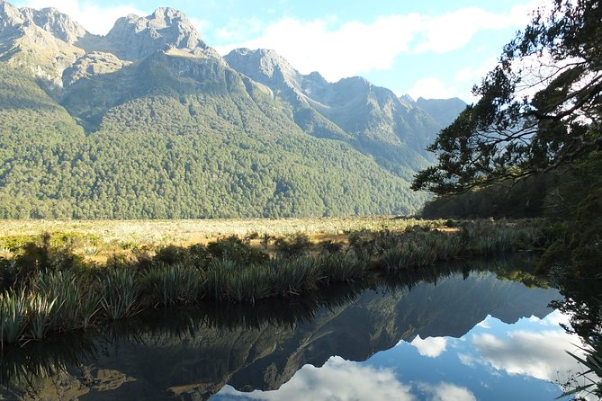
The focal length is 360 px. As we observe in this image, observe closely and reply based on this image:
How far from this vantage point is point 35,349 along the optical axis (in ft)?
20.2

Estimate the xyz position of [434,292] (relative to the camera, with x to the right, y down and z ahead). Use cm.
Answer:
(422, 292, 1137)

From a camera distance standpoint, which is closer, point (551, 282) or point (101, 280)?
point (101, 280)

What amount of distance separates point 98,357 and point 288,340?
3.40m

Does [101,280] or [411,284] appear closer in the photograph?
[101,280]

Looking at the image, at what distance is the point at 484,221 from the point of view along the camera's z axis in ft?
110

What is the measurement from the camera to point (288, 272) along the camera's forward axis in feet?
35.0

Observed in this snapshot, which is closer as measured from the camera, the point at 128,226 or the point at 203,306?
the point at 203,306

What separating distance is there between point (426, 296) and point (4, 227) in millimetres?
50389

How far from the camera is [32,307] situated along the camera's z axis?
21.3 ft

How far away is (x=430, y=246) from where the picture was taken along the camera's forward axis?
17047 mm

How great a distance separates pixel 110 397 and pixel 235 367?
1932 millimetres

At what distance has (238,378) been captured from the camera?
5.76 metres

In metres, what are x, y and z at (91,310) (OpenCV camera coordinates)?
(-4.38, 2.30, 7.50)

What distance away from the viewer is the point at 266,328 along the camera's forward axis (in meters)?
7.86

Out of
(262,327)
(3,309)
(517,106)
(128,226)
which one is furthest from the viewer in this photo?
(128,226)

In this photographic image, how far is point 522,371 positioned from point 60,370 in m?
7.38

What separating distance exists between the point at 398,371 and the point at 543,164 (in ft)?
29.9

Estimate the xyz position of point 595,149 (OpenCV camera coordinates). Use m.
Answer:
(8.97, -1.55, 10.95)

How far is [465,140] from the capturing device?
41.2 feet

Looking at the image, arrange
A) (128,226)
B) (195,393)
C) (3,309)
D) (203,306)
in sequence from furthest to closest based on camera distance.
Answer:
(128,226) > (203,306) > (3,309) > (195,393)

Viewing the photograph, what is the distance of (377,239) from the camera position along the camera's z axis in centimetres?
1998

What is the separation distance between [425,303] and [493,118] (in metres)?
6.55
